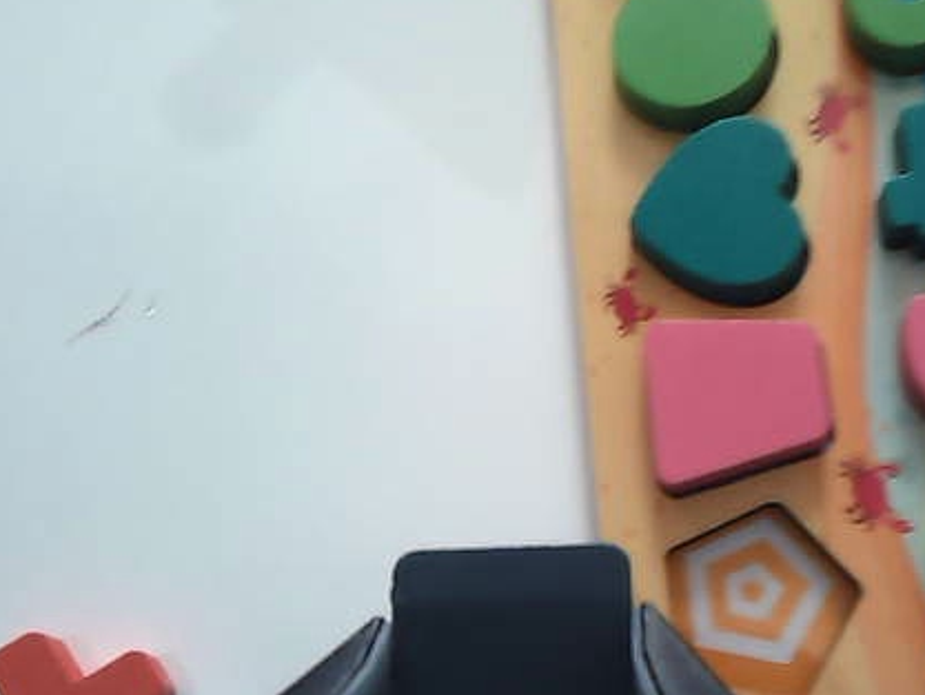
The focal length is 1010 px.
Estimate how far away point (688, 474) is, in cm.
20.2
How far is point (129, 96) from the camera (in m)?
0.227
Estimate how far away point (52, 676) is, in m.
0.182
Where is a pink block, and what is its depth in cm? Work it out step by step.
Pixel: (739, 389)
Endpoints: (649, 410), (828, 388)
Span in the image = √((828 - 649)² + (410 - 388)²) = 180 px
True span ≈ 3.6 cm
Distance = focal length · true span / span in the image = 1010 · 3.6 / 180 = 20.2 cm
